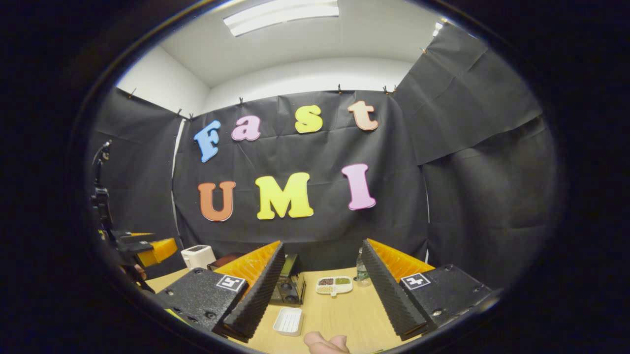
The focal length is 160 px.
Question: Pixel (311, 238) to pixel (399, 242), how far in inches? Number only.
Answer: 22.6

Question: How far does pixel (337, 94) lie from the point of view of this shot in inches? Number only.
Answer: 43.9

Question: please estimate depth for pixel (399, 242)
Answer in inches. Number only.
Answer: 33.9

